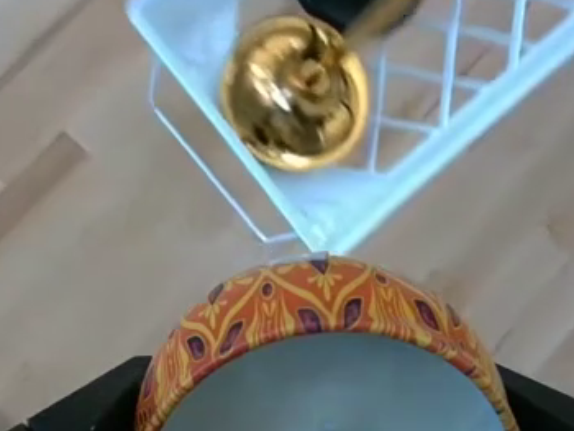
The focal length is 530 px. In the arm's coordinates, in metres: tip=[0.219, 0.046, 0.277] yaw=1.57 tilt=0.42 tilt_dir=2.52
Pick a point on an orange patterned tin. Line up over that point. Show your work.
Orange patterned tin: at (320, 418)
Spot straight below the gripper: (312, 381)
Gap right in the image ≈ -0.006 m
Gap up in the image ≈ -0.002 m
Image right, in the arm's axes = (cos(yaw), sin(yaw)) = (cos(1.57), sin(1.57)) = (0.001, 1.000)
Image up, in the arm's axes = (-sin(yaw), cos(yaw)) = (-1.000, 0.001)
Move = gap right × image right + gap up × image up = -0.006 × (0.001, 1.000) + (-0.002) × (-1.000, 0.001) = (0.002, -0.006) m
Target = tip + move = (0.219, 0.046) + (0.002, -0.006) = (0.221, 0.040) m
Distance to move = √(0.002² + (-0.006)²) = 0.006 m
Lined up before the move (within 0.02 m)? 0.006 < 0.02, so yes
